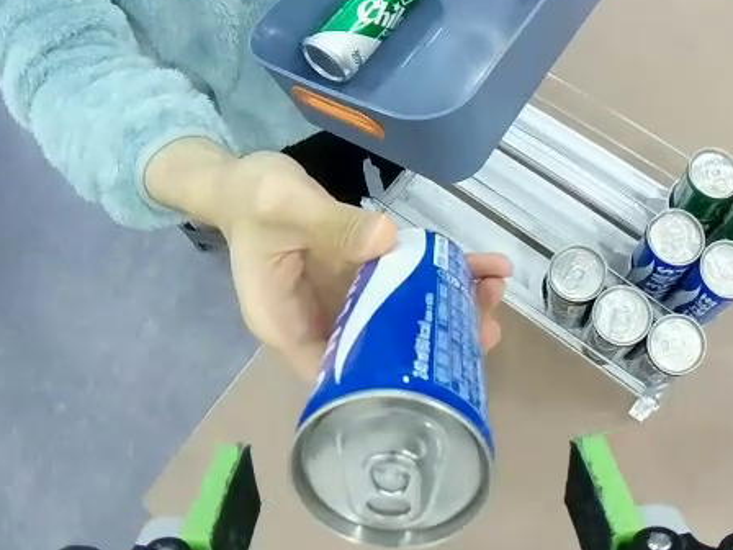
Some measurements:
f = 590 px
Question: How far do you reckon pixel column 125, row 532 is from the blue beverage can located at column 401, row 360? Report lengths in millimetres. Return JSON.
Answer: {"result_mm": 1730}

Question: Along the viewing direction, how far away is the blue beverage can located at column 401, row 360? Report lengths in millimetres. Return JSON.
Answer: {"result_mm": 158}

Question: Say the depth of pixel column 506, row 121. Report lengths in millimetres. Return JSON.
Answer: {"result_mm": 420}

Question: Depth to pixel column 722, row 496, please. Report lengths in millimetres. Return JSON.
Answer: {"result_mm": 496}

